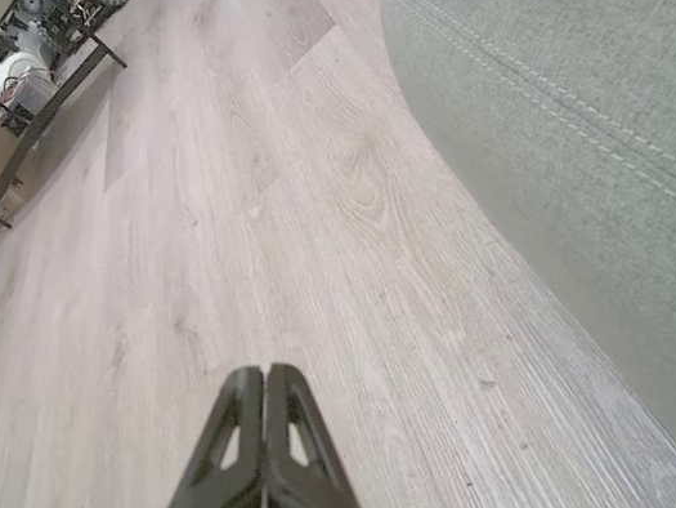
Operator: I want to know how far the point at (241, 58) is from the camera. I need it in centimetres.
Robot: approximately 155.7 centimetres
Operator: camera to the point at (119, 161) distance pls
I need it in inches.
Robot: approximately 69.6 inches
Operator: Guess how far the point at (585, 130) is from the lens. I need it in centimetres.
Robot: approximately 25.2 centimetres
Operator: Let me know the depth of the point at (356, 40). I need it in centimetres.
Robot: approximately 120.5 centimetres
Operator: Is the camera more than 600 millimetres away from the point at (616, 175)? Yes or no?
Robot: no
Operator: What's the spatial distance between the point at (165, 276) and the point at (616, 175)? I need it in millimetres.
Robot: approximately 1049 millimetres
